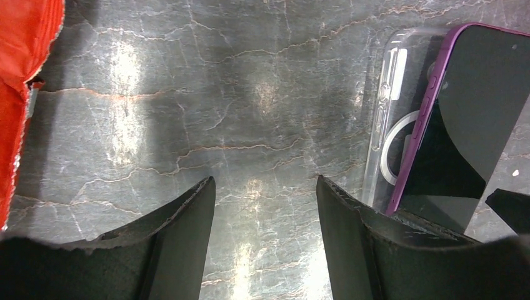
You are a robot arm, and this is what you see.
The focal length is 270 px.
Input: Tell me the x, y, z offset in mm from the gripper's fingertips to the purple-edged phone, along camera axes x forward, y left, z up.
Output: (21, -134, 55)
